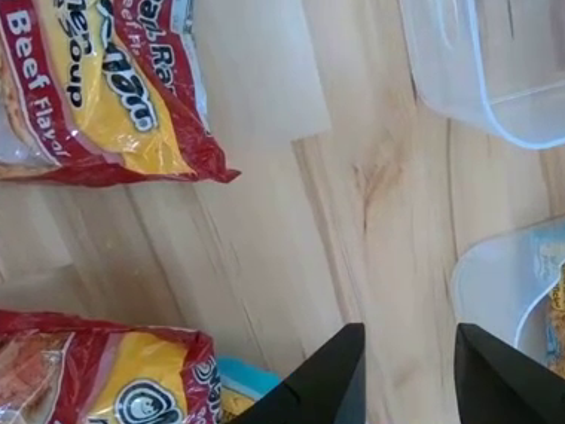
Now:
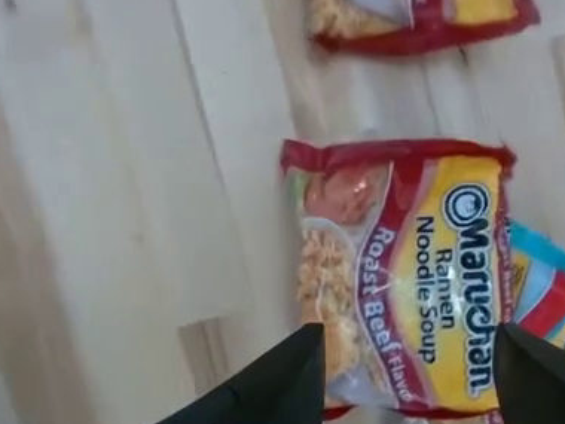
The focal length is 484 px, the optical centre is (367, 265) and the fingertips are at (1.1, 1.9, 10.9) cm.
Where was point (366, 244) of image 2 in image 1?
out of view
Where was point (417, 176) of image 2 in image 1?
[94, 359]
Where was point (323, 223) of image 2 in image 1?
out of view
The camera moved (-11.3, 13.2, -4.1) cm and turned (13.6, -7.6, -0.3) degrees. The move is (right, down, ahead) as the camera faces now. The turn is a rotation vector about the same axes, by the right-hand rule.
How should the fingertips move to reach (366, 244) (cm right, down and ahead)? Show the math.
In image 1: out of view, so can't triangulate
Depth ≈ 24.1 cm
Right of the camera = (x − centre x) × depth / focal length = (366 − 367) × 24.1 / 484 = 0.0 cm
Down from the camera = (y − centre y) × depth / focal length = (244 − 265) × 24.1 / 484 = -1.0 cm
Offset = (right, down, depth) − fingertips = (0.0, -1.0, 24.1) − (1.1, 1.9, 10.9) = (-1.1, -2.9, 13.2) cm
Between the fingers? no
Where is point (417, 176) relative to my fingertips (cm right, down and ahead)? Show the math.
In image 1: (94, 359)
Lens distortion: small
Corrected for the turn = (94, 359) rotated by (-13.6, 7.6, 0.3) degrees = (156, 475)
Disparity in y = 475 − 176 = 299 px
Pixels from centre = 475 − 265 = 210 px
Depth = (focal length × move down − pixels from centre × move ahead) / disparity = (484 × 13.2 − 210 × (-4.1)) / 299 = (6388.8 − (-861)) / 299 = 7249.8 / 299 = 24.2 cm
Right of the camera = (x − centre x) × depth / focal length = (417 − 367) × 24.2 / 484 = 2.5 cm
Down from the camera = (y − centre y) × depth / focal length = (176 − 265) × 24.2 / 484 = -4.4 cm
Offset = (right, down, depth) − fingertips = (2.5, -4.4, 24.2) − (1.1, 1.9, 10.9) = (1.4, -6.3, 13.3) cm
Between the fingers? no
